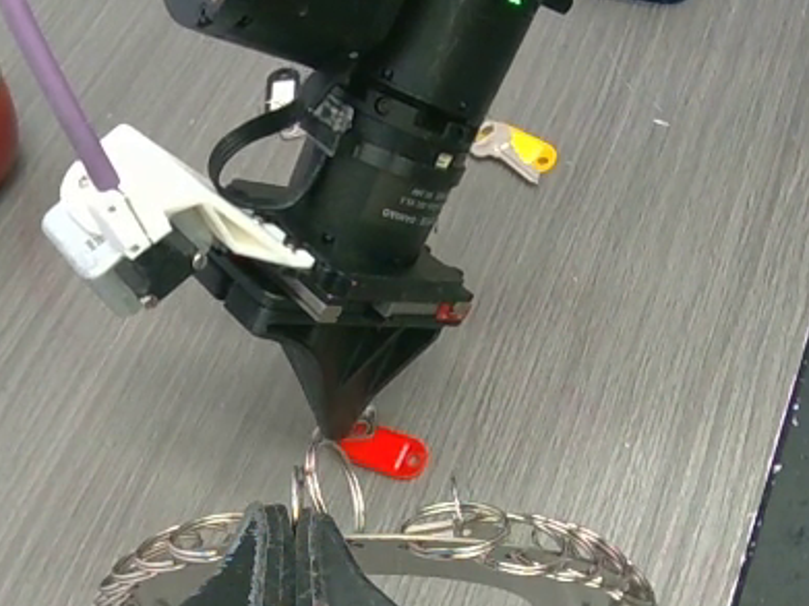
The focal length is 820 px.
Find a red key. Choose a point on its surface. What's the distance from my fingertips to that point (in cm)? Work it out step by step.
Where the fingertips would meet: at (292, 522), depth: about 14.9 cm
Red key: at (394, 453), depth: about 38.0 cm
Forward = object depth - fingertip depth = 38.0 - 14.9 = 23.1 cm
Right of the fingertips: about 4.2 cm
Down from the fingertips: about -0.4 cm
Straight-line distance = sqrt(forward^2 + right^2 + down^2) = sqrt(23.1^2 + 4.2^2 + (-0.4)^2) = 23.5 cm
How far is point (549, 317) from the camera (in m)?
0.399
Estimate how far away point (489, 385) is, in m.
0.391
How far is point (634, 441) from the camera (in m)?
0.363
